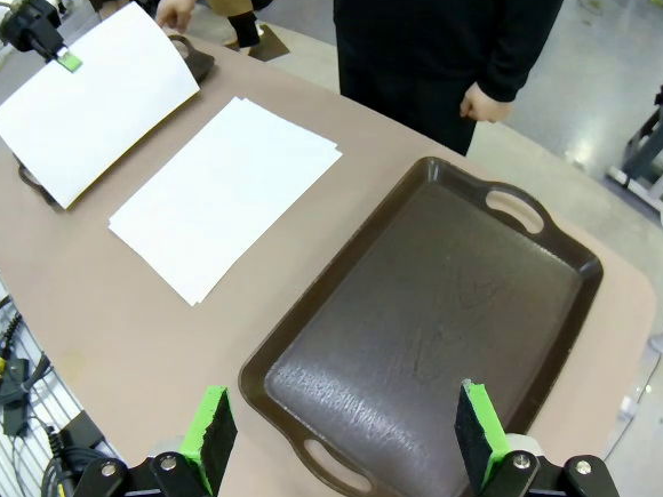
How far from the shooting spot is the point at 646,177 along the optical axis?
52.50 inches

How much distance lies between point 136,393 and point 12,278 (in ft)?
1.000

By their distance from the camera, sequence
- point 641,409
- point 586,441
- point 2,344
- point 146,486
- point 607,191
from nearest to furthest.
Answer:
1. point 146,486
2. point 586,441
3. point 2,344
4. point 641,409
5. point 607,191

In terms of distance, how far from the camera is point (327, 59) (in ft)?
6.127

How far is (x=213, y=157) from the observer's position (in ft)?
1.805

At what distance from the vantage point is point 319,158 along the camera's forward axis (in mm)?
522

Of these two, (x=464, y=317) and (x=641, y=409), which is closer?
(x=464, y=317)

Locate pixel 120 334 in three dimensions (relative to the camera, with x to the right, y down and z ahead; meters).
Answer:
(-0.246, 0.097, 0.436)

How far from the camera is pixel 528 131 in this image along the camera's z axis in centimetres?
156.4

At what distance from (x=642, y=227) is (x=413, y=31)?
129.3 centimetres

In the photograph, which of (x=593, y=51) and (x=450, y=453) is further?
(x=593, y=51)

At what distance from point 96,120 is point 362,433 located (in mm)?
540

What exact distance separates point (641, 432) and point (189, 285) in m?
1.363

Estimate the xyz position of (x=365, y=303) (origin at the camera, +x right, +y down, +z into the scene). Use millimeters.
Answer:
(35, 57, 435)

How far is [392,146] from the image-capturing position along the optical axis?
53.0cm

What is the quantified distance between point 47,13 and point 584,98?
2002 mm

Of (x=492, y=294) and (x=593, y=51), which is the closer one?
(x=492, y=294)

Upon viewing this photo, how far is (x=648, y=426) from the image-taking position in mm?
961

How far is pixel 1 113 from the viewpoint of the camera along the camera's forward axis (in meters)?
0.426

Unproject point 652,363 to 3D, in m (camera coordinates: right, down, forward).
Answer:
(1.065, 0.366, 1.047)

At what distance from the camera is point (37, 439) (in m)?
0.457

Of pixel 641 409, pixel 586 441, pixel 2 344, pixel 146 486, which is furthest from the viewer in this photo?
pixel 641 409

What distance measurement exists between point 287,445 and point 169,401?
0.436ft
